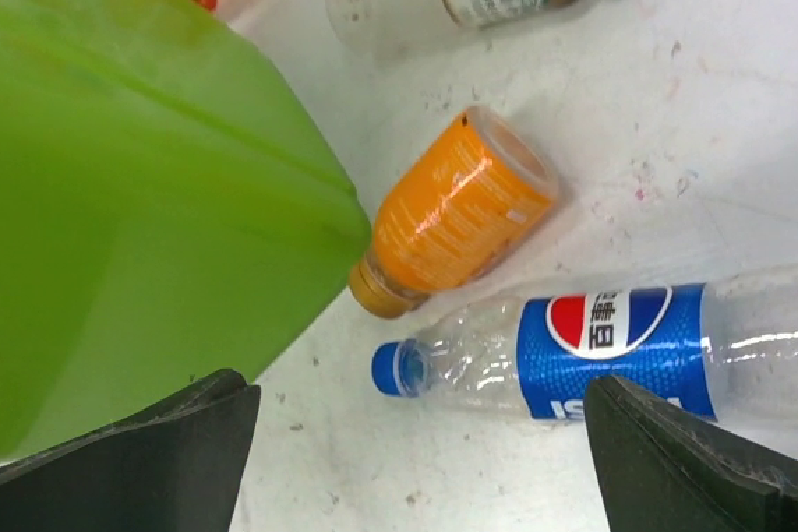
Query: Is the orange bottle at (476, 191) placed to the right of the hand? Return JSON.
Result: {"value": true}
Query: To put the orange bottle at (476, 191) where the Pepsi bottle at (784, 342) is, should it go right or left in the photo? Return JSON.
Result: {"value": "right"}
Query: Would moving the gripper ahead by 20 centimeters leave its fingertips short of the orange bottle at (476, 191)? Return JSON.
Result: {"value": false}
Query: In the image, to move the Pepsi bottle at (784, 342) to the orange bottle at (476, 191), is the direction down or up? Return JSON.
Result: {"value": "up"}
